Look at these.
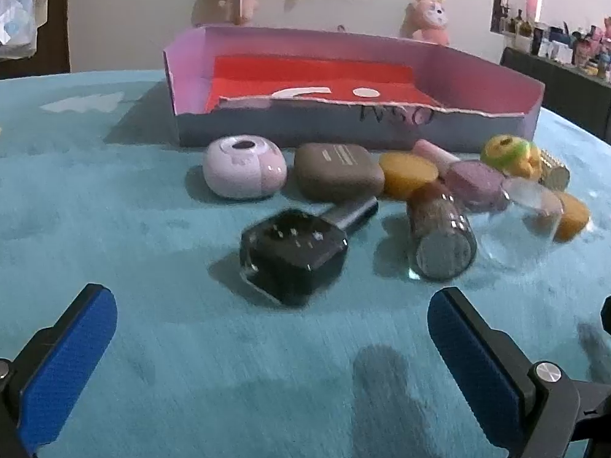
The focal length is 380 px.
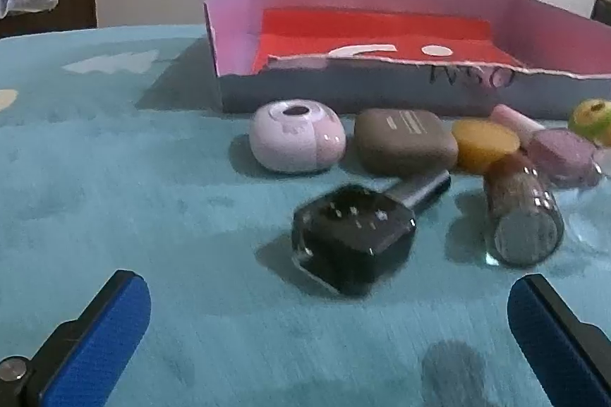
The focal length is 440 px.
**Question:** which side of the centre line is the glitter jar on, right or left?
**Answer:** right

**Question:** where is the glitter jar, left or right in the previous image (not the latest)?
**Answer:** right

